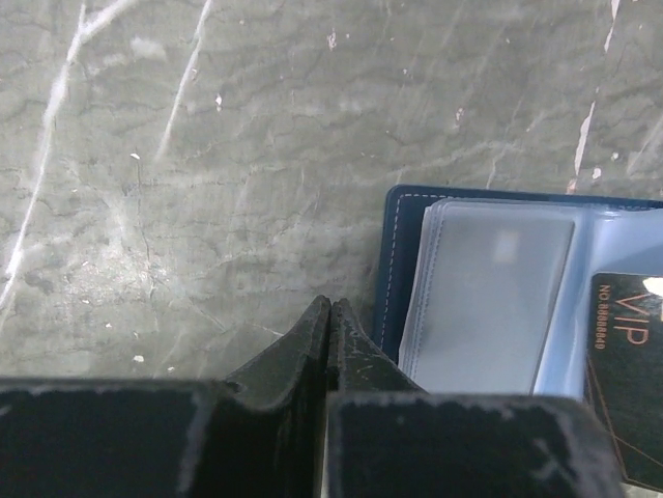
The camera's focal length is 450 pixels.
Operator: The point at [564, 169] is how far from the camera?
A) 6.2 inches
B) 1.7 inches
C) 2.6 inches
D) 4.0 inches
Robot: A
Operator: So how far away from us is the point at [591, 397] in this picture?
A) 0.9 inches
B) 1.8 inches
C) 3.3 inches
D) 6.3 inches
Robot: D
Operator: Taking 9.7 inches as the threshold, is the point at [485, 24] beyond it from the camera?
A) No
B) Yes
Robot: A
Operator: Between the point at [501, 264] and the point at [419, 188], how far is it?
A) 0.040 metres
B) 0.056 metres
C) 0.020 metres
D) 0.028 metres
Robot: A
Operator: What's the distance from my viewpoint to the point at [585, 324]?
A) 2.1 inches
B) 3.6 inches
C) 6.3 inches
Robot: C
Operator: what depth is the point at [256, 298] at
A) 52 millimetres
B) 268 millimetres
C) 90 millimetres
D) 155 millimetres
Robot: D
